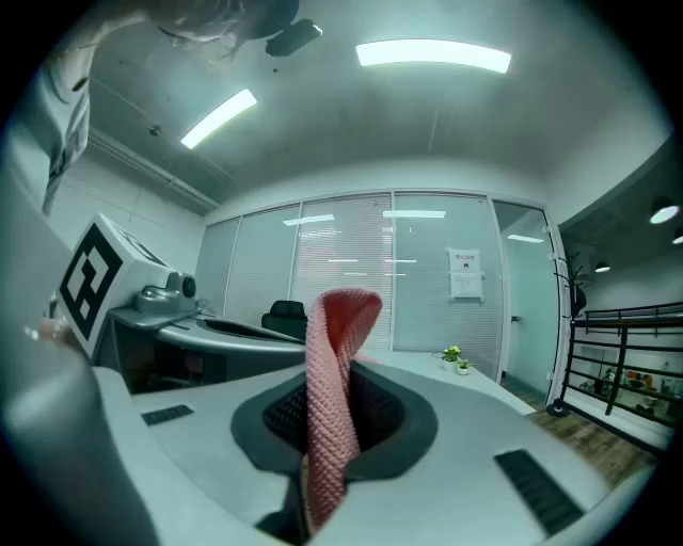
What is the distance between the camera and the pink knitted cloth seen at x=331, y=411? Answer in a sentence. Seen from the camera, the pink knitted cloth seen at x=331, y=411 lies at a depth of 0.06 m.
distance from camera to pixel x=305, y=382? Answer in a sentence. The image puts pixel x=305, y=382 at a depth of 0.07 m.
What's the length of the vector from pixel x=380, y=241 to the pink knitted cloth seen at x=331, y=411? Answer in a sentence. As the crow flies, pixel x=380, y=241 to the pink knitted cloth seen at x=331, y=411 is 1.54 m.
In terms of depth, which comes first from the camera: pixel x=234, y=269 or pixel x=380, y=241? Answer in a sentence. Weighing pixel x=234, y=269 against pixel x=380, y=241 for camera distance, the nearer is pixel x=380, y=241.
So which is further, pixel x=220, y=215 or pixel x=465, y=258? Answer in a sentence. Of pixel x=220, y=215 and pixel x=465, y=258, the one farther from the camera is pixel x=220, y=215.
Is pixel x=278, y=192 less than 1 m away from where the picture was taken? No
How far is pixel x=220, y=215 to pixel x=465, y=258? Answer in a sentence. The actual distance between pixel x=220, y=215 and pixel x=465, y=258 is close to 3.41 m.
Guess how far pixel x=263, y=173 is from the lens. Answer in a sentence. Pixel x=263, y=173 has a depth from the camera of 2.10 m.
